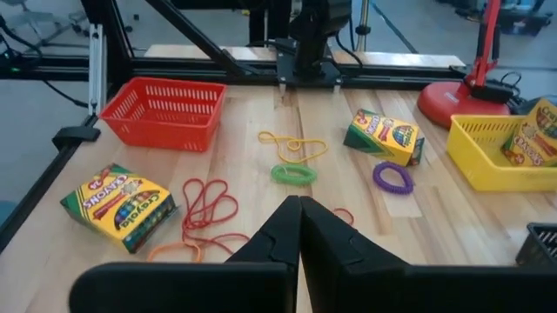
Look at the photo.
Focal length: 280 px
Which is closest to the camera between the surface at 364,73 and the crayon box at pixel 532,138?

the crayon box at pixel 532,138

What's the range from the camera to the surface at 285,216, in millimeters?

about 85 mm

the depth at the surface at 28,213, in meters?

about 0.325 m

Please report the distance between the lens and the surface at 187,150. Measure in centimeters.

about 41.4 cm

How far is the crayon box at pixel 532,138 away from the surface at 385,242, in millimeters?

about 277 mm

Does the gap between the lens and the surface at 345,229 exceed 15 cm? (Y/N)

N

